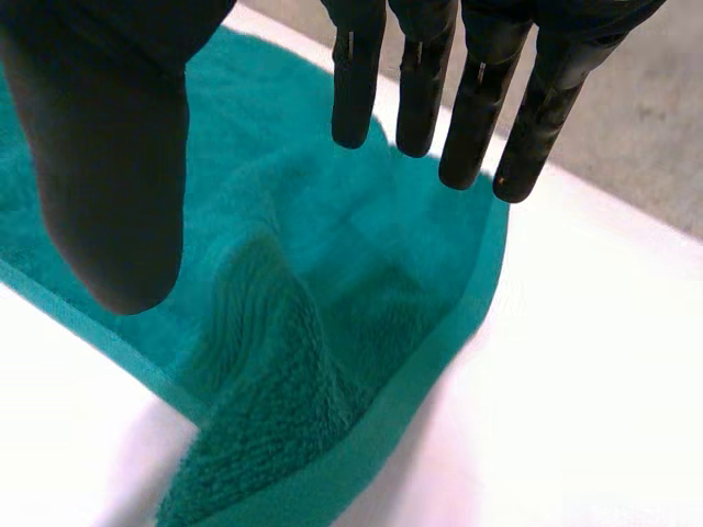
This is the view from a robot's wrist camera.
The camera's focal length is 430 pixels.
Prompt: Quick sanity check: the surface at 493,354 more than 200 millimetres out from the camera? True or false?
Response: true

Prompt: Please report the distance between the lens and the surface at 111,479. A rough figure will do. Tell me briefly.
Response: Roughly 233 millimetres from the viewpoint.

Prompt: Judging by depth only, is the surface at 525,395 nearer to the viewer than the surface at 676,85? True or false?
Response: true

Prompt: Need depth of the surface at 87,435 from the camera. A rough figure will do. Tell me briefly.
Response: The depth is 243 millimetres.

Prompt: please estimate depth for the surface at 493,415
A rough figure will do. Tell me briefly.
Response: It's about 294 millimetres away.

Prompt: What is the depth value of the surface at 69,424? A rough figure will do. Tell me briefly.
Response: The surface at 69,424 sits about 244 millimetres away.

